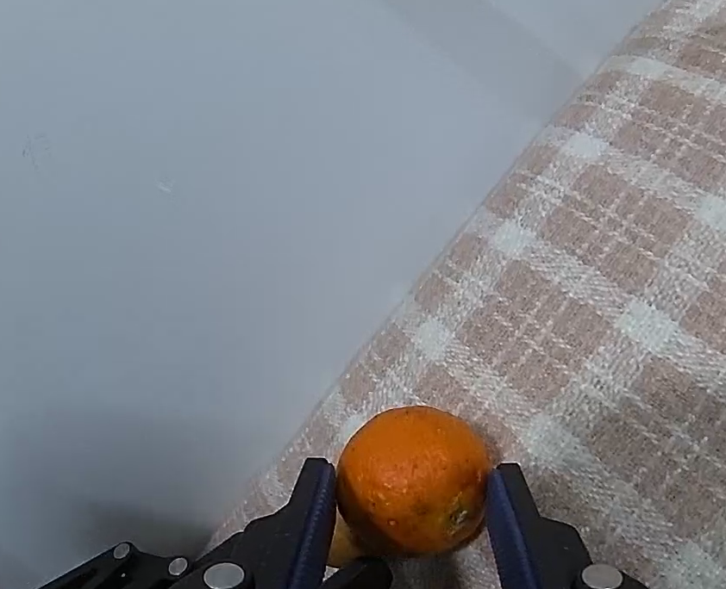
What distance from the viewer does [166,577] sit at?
0.13 metres

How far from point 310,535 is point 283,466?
0.09 metres

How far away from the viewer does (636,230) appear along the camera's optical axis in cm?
12.7

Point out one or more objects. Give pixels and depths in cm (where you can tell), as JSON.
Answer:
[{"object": "orange", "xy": [413, 484], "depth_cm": 10.7}, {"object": "brownish fruit", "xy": [342, 550]}]

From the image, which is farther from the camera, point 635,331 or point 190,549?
point 190,549

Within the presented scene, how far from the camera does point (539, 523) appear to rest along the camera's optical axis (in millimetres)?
87

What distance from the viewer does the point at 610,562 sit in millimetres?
95

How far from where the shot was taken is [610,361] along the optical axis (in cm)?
11.8

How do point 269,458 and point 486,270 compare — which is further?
point 269,458

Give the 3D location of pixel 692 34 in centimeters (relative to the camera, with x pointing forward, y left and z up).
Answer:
(14.0, -10.9, 9.2)

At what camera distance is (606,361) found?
11.8 centimetres

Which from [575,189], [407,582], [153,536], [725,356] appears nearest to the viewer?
[725,356]

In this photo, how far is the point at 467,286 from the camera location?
158 mm

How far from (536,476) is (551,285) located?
52 millimetres

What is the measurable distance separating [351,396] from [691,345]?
4.08 inches

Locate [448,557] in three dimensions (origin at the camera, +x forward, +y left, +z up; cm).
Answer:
(12.2, -2.1, -6.6)

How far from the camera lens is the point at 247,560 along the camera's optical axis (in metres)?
0.08

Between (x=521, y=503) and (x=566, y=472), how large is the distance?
2.5 cm
